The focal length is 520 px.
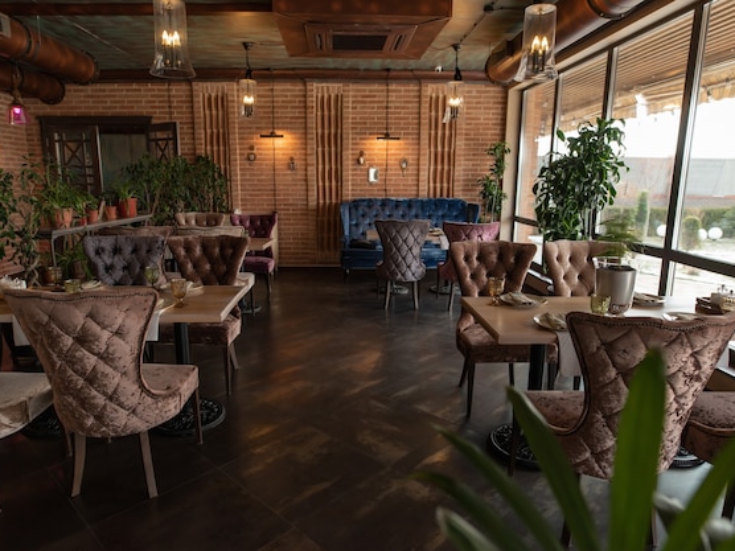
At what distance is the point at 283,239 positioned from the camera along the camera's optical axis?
8.24 meters

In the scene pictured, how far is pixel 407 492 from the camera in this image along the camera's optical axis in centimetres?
246

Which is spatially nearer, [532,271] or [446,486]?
[446,486]

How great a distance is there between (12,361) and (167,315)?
233 cm

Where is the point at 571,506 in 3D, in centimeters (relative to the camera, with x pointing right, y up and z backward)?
(27, -30, -68)

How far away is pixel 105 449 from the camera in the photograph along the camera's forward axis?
2.80 meters

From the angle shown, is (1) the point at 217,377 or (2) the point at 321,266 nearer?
(1) the point at 217,377

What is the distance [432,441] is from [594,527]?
2338 mm

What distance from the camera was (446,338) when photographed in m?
4.80

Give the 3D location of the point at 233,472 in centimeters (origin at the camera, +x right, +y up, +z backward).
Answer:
(-68, -100, -261)

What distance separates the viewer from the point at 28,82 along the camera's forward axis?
260 inches

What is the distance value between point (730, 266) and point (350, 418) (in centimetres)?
278

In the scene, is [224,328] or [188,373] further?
[224,328]

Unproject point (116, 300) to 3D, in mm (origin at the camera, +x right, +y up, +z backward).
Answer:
(-1011, -101, -2057)

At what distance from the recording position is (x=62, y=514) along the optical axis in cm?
226

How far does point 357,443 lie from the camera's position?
115 inches

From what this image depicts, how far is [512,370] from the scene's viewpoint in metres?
3.36

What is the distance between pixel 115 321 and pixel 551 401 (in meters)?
1.92

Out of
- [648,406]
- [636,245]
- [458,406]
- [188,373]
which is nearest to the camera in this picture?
[648,406]

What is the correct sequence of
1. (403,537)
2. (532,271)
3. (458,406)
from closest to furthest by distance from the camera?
(403,537) < (458,406) < (532,271)

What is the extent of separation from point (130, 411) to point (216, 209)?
6010 millimetres

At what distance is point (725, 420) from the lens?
2.22 meters

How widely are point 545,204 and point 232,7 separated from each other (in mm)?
3473
